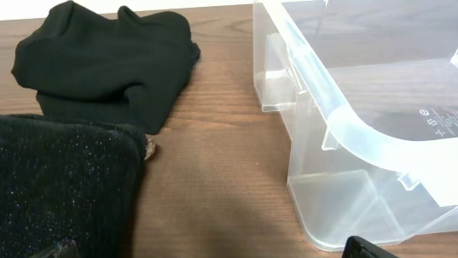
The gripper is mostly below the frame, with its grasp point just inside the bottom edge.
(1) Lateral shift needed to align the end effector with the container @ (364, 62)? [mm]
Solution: Should be 219 millimetres right.
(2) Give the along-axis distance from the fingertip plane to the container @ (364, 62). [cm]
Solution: Looks like 32.2 centimetres.
